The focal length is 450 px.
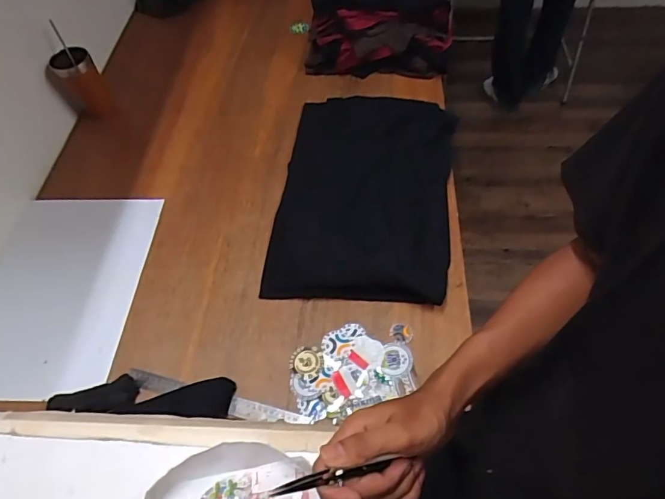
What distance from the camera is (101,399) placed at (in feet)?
2.415

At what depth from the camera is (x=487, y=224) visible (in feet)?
6.146

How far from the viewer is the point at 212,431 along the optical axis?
56.1 cm

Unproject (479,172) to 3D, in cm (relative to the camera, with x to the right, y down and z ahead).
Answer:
(66.6, -34.7, 201.0)

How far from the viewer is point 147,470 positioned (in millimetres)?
539

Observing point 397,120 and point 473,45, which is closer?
point 397,120

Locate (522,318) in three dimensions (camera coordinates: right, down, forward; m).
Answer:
(0.186, 0.067, 0.430)

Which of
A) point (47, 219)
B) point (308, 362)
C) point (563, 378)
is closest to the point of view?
point (563, 378)

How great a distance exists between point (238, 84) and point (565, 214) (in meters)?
1.390

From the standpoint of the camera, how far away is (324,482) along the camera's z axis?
13.51 inches

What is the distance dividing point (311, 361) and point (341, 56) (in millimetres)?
749

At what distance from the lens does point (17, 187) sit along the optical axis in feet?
3.441

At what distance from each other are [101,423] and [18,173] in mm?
720

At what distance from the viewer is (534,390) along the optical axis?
1.280 ft

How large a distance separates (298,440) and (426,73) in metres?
0.949

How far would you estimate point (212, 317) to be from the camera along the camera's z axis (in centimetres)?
83.7

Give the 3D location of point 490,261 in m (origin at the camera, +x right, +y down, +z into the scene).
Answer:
(0.628, 0.047, 1.765)

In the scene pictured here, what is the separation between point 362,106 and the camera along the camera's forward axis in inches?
41.53

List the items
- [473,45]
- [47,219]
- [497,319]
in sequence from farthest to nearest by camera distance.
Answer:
1. [473,45]
2. [47,219]
3. [497,319]

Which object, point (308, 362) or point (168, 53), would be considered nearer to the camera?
point (308, 362)

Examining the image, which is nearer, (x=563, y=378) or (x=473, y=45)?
(x=563, y=378)

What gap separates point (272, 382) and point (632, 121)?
2.046 feet

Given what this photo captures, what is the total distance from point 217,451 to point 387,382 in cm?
31.4
